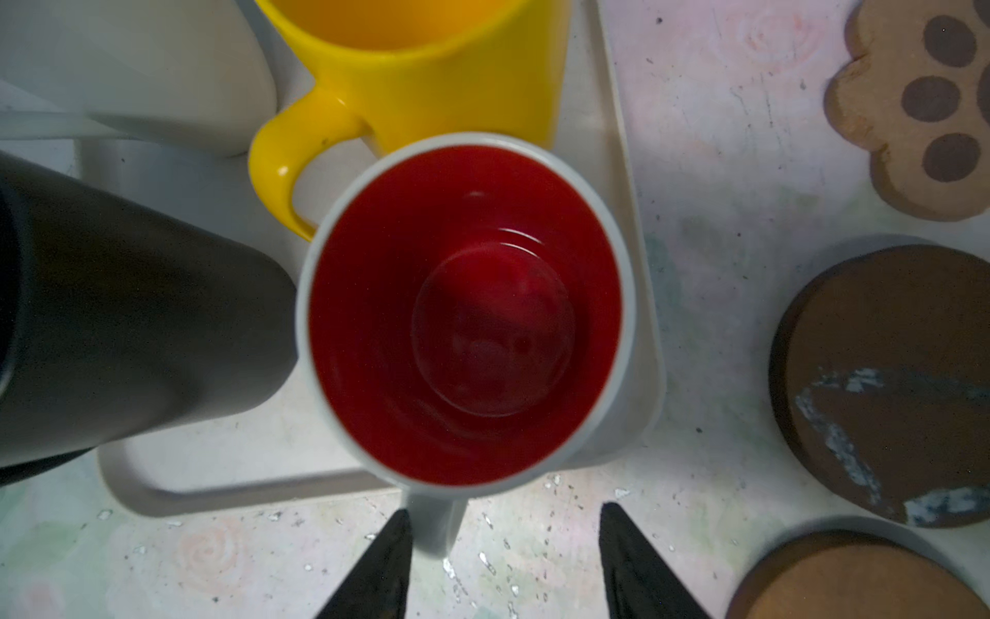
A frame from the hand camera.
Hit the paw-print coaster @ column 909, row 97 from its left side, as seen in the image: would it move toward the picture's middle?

No.

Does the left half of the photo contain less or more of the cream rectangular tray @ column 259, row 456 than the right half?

More.

